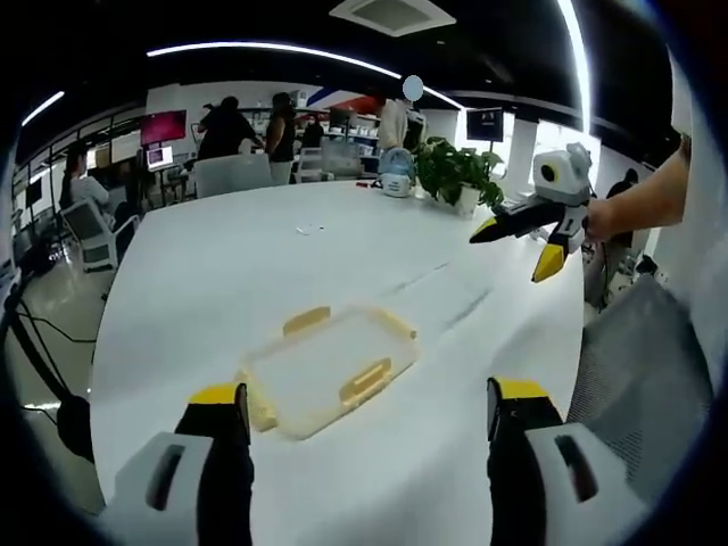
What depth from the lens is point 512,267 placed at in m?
0.500

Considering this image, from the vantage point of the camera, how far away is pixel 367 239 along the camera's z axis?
0.534 meters

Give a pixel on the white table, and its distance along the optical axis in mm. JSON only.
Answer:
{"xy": [284, 266], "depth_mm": 398}

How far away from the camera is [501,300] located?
14.72 inches

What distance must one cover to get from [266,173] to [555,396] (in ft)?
4.536

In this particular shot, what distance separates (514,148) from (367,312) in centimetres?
594.3

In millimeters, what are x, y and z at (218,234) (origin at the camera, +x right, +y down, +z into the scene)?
(-359, -91, 493)

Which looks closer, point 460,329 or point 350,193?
point 460,329

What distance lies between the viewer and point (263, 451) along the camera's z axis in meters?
0.143

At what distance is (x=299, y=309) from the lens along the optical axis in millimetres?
306

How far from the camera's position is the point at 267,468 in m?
0.130

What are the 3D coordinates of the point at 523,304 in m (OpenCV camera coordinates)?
(0.281, 0.057, 0.370)

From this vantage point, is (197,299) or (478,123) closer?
(197,299)

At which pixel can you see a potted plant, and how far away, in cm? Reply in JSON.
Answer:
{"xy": [452, 176], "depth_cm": 77.4}

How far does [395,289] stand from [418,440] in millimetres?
236

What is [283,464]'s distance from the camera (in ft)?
0.448

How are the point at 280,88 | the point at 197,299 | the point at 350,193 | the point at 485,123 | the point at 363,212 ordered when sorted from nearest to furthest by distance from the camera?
1. the point at 197,299
2. the point at 363,212
3. the point at 350,193
4. the point at 485,123
5. the point at 280,88

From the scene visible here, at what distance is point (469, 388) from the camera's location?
0.221 metres

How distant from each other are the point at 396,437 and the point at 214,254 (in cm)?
44.8

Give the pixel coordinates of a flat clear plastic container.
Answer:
(324, 370)
